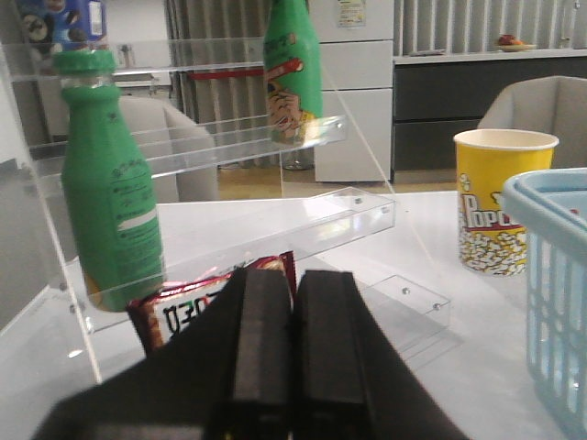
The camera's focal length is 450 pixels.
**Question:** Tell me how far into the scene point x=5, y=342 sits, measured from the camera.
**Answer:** Roughly 50.5 centimeters from the viewpoint.

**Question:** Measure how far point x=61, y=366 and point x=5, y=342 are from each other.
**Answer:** They're about 9.4 centimeters apart.

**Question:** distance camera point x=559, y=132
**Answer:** The depth is 161.1 centimeters.

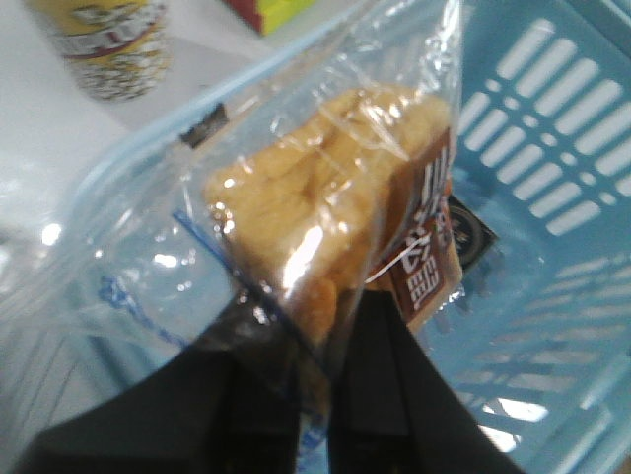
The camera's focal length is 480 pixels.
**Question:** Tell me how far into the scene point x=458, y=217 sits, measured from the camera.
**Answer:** Roughly 37.9 centimeters from the viewpoint.

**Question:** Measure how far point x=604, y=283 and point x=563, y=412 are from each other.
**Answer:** They're about 12.4 centimeters apart.

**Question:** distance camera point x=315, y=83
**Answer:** The depth is 13.0 centimeters.

